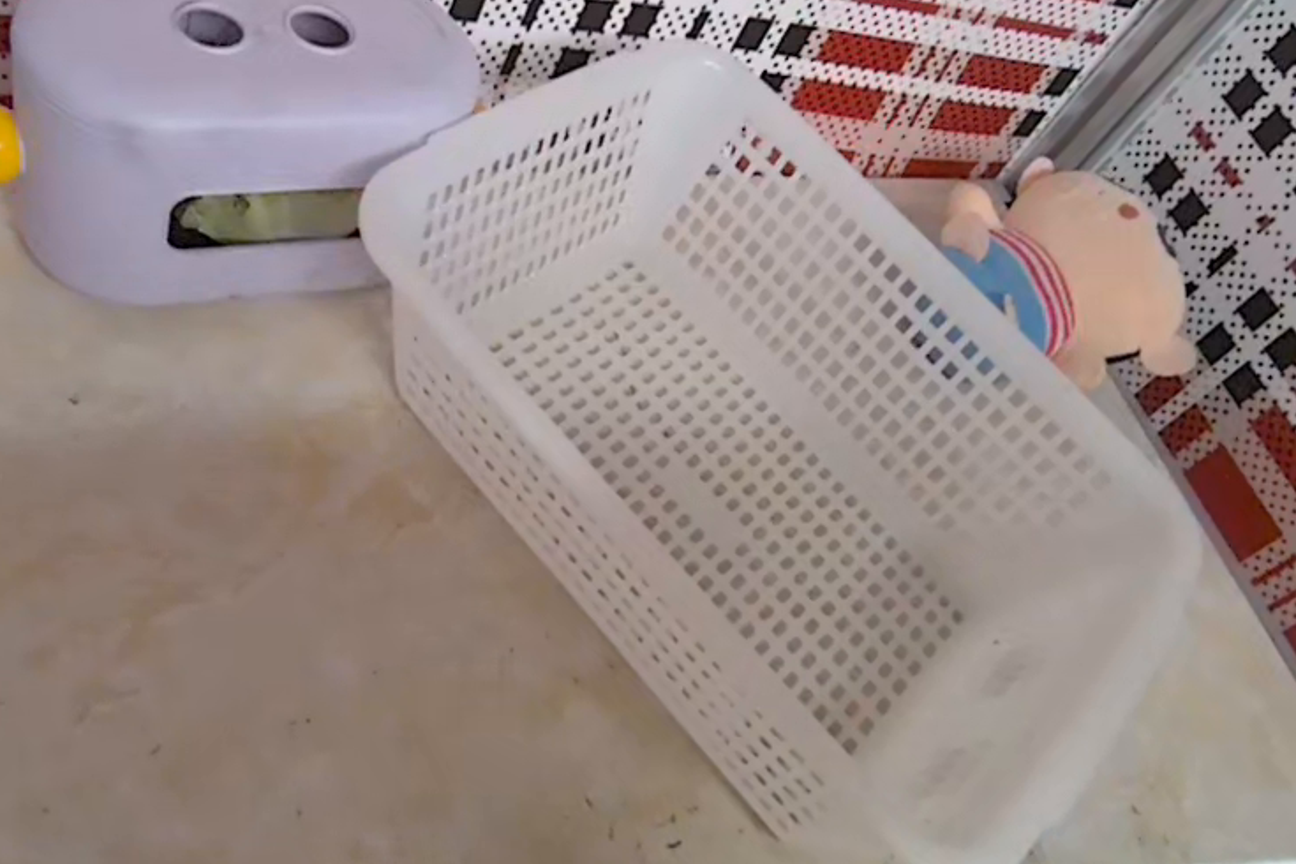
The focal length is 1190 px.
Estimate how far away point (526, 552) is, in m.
0.553
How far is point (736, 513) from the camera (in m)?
0.602
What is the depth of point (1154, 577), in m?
0.536
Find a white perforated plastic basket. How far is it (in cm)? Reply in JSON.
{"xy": [838, 508], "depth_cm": 62.6}
